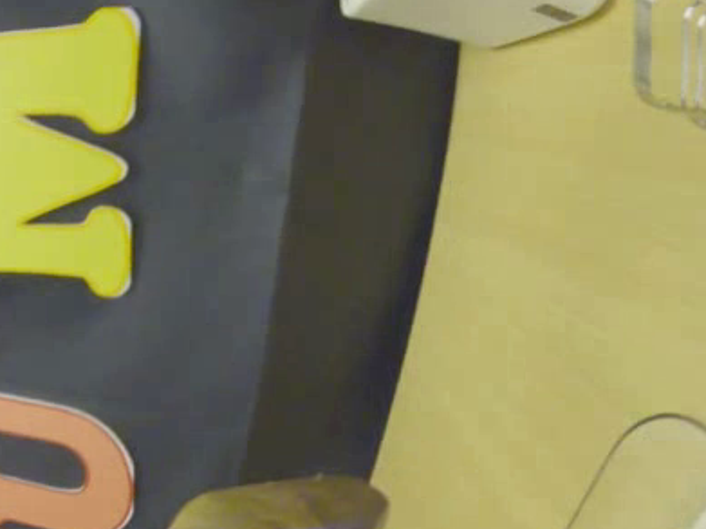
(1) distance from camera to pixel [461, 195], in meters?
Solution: In this image, the depth of pixel [461, 195] is roughly 0.650 m.
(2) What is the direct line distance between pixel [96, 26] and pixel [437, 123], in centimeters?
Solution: The segment joining pixel [96, 26] and pixel [437, 123] has a length of 37.2 cm.
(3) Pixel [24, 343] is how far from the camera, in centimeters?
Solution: The depth of pixel [24, 343] is 63.5 cm.
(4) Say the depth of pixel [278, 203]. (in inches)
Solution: The depth of pixel [278, 203] is 25.2 in.
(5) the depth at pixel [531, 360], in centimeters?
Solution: Pixel [531, 360] sits 49.6 cm from the camera.
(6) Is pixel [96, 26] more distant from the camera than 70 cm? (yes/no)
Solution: No
